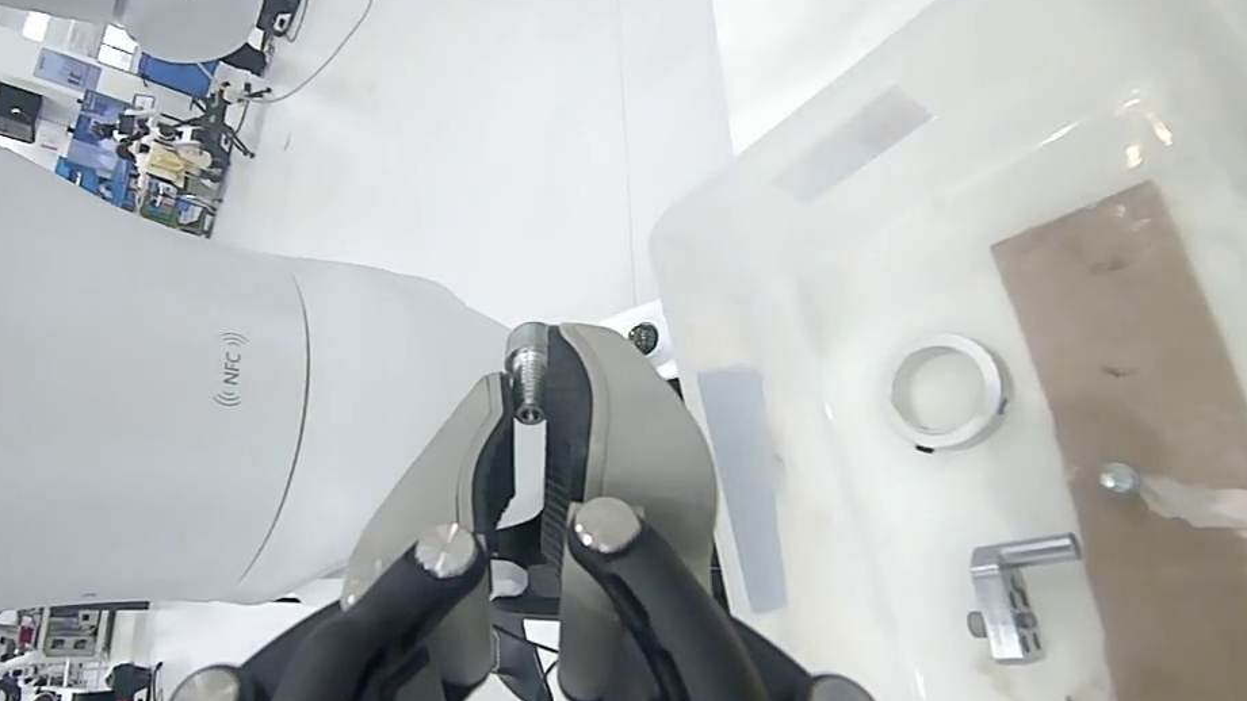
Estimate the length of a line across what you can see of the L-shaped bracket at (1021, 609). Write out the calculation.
Physical span ~ 4.6 cm
Opposite edges: (1019, 663), (1026, 538)
Span in the image = sqrt((1026 - 1019)**2 + (663 - 538)**2) = 125 px
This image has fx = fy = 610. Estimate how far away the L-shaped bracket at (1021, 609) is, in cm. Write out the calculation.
Depth = focal length * physical span / span in the image = 610 * 4.6 / 125 = 22.4 cm
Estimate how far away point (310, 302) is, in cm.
35.8
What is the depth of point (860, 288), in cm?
30.5
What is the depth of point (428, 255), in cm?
213.7
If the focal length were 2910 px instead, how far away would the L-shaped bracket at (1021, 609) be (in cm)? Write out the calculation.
Depth = focal length * physical span / span in the image = 2910 * 4.6 / 125 = 107.1 cm
